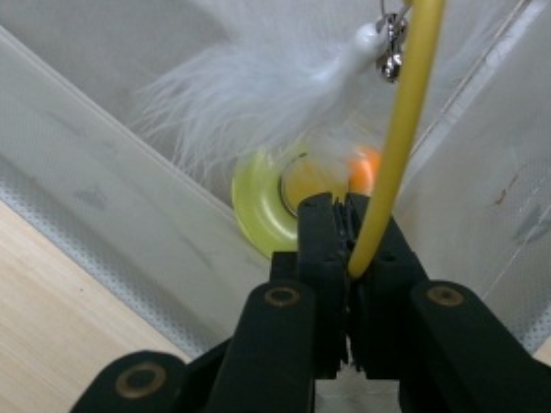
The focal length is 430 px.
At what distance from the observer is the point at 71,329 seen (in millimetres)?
300

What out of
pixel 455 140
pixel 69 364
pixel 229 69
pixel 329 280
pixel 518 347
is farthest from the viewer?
pixel 69 364

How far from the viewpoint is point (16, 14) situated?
11.30 inches

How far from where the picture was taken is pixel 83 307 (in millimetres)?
299

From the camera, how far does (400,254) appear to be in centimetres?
8.5

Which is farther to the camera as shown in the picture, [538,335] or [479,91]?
[479,91]

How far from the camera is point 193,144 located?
0.908ft

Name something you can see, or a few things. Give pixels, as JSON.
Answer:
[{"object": "yellow wand", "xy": [400, 115]}]

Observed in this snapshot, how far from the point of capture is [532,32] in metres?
0.251

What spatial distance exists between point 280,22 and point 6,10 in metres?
0.180

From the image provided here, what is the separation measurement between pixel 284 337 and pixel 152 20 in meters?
0.269

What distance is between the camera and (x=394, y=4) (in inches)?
10.44

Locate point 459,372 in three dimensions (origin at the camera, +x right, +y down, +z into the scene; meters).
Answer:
(0.025, 0.022, 0.056)

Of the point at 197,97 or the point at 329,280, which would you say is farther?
the point at 197,97

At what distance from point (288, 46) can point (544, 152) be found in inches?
7.22

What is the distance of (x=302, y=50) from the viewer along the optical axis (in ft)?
0.887

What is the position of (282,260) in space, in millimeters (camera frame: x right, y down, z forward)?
(2, 13, 102)

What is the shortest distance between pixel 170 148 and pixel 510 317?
0.231 m
